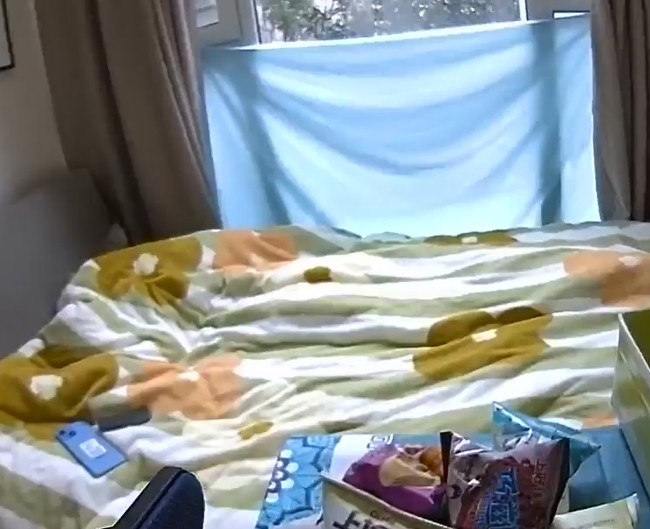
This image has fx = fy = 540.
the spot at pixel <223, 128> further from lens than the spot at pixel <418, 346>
yes
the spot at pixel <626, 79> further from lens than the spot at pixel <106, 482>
yes
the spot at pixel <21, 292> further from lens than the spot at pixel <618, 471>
yes
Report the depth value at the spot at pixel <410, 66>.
The spot at pixel <410, 66> is at a depth of 1.53 m.
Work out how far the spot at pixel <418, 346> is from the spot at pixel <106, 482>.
The segment joining the spot at pixel <418, 346> and the spot at pixel <106, 482> has a length of 0.65 m.
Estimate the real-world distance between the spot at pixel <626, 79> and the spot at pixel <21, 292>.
The estimated distance from the spot at pixel <21, 292> to the spot at pixel <626, 79> is 1.67 m.
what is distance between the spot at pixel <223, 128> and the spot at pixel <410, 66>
The distance separating the spot at pixel <223, 128> and the spot at pixel <410, 66> is roughly 0.62 m.
